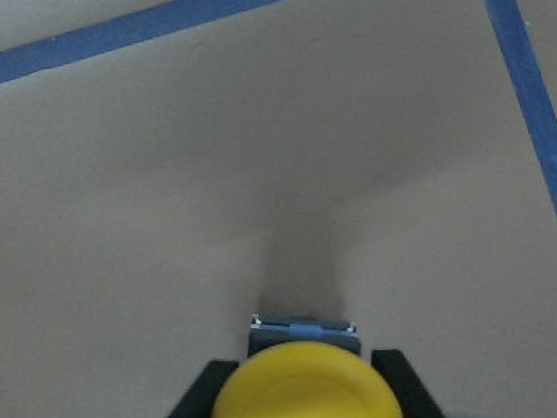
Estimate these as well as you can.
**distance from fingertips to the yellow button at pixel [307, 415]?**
28 millimetres

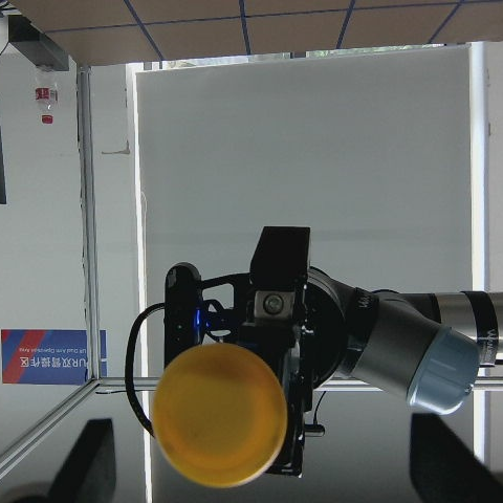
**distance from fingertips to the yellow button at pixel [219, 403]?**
15 millimetres

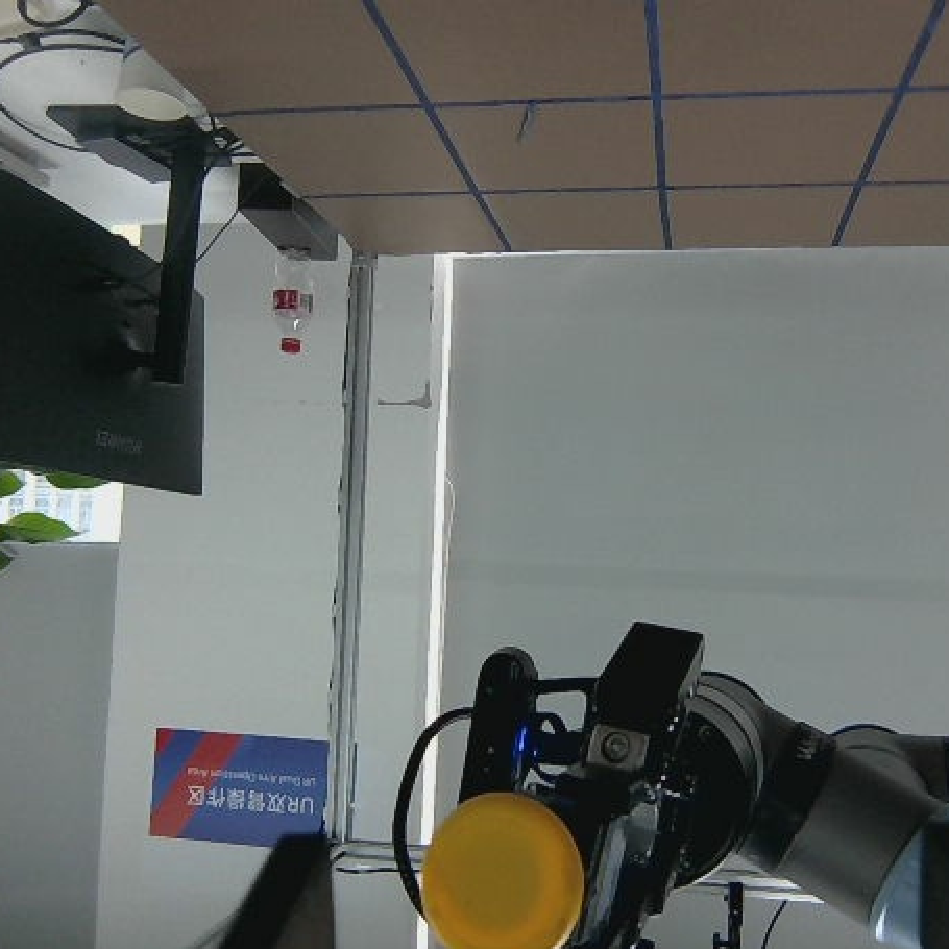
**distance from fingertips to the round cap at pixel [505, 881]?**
98 millimetres

